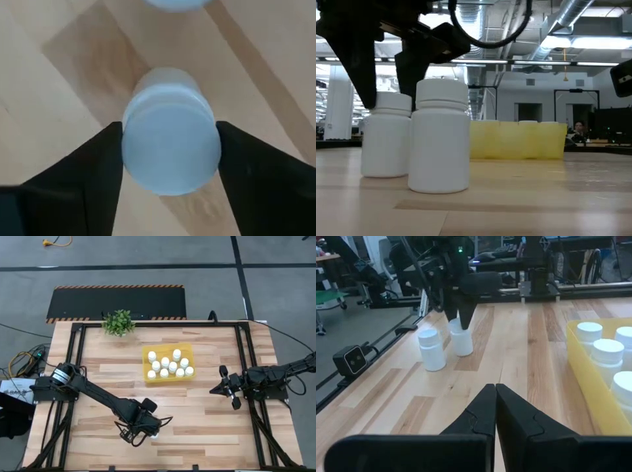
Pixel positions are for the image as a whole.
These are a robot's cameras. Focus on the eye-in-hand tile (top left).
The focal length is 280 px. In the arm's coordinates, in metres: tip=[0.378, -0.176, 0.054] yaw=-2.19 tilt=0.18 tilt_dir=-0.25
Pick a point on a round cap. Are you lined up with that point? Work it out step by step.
Round cap: at (170, 143)
Spot straight below the gripper: (173, 135)
Gap right in the picture ≈ -0.002 m
Gap up in the picture ≈ 0.002 m
Picture right, in the arm's axes = (cos(yaw), sin(yaw)) = (cos(-2.19), sin(-2.19)) = (-0.580, -0.814)
Picture up, in the arm's axes = (-sin(yaw), cos(yaw)) = (0.814, -0.580)
Move = gap right * picture right + gap up * picture up = -0.002 * (-0.580, -0.814) + 0.002 * (0.814, -0.580) = (0.003, 0.000) m
New position = tip + move = (0.378, -0.176) + (0.003, 0.000) = (0.381, -0.176) m
Length of the move = sqrt(0.003^2 + 0.000^2) = 0.003 m
Lined up (within 0.02 m)? 0.003 < 0.02, so yes
